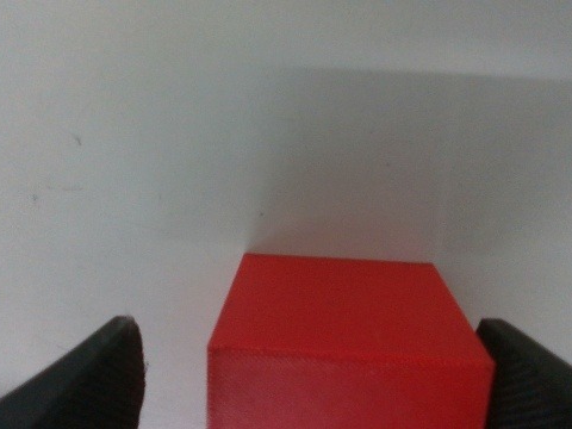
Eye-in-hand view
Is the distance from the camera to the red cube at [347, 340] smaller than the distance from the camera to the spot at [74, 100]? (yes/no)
Yes
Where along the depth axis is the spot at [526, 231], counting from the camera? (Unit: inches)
5.6 inches
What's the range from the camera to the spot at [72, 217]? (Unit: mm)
147 millimetres
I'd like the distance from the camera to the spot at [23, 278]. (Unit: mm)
152 millimetres
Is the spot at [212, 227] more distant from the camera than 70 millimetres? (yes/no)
Yes
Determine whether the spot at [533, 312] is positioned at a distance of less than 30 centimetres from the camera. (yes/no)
Yes
